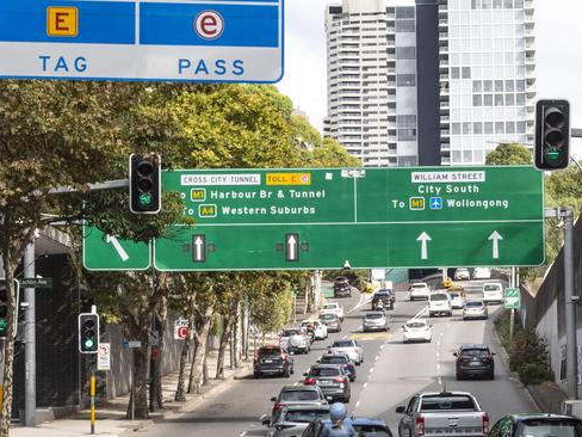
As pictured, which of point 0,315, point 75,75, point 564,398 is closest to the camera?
point 75,75

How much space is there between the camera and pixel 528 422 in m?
23.7

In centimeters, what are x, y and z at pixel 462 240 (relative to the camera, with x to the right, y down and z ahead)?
(516, 67, 4376)

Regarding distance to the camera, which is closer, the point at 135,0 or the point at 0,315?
the point at 135,0

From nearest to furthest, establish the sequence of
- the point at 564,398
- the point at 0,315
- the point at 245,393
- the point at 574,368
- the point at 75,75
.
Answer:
the point at 75,75, the point at 0,315, the point at 574,368, the point at 564,398, the point at 245,393

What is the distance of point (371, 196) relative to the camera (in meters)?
44.2

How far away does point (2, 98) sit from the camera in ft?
90.1

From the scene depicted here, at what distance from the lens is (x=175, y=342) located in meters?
78.9

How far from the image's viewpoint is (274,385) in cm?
6547

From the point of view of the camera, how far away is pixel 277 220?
4424cm

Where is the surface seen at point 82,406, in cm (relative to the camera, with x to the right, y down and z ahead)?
(-770, 695, 5404)

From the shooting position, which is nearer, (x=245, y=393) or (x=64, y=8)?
(x=64, y=8)

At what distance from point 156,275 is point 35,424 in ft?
21.5

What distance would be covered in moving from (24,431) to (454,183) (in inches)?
577

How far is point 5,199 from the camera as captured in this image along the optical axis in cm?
2789

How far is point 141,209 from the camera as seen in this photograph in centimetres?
2396

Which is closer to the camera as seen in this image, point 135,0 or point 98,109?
point 135,0

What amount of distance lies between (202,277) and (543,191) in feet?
44.0

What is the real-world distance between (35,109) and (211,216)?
17213 millimetres

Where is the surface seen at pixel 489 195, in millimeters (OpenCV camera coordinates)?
(6005, -703, 43870)

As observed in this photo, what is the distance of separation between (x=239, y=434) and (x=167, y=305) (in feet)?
44.3

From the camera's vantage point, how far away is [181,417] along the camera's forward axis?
50009mm

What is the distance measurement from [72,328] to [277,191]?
496 inches
